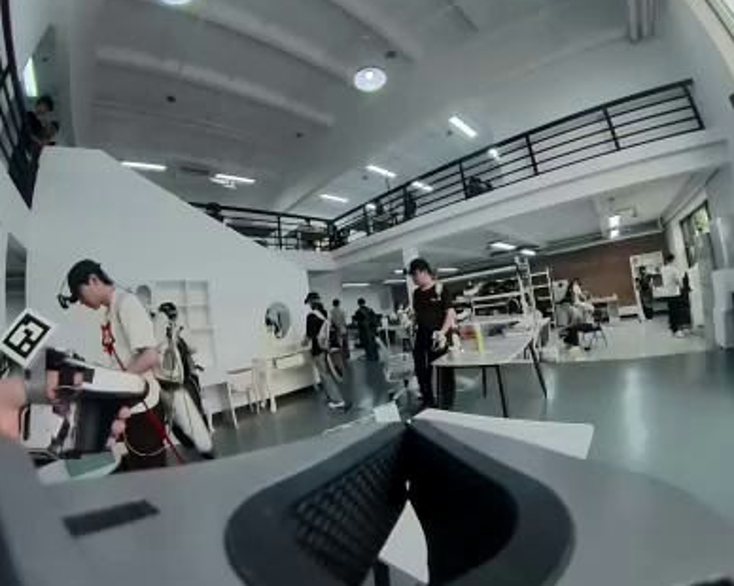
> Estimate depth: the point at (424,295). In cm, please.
282.3 centimeters
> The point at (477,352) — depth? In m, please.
2.259 meters
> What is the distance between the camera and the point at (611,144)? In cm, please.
285.6 centimeters
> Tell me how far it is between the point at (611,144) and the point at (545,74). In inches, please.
67.7 inches
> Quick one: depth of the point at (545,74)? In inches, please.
134.7 inches
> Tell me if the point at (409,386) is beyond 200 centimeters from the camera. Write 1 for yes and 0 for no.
1
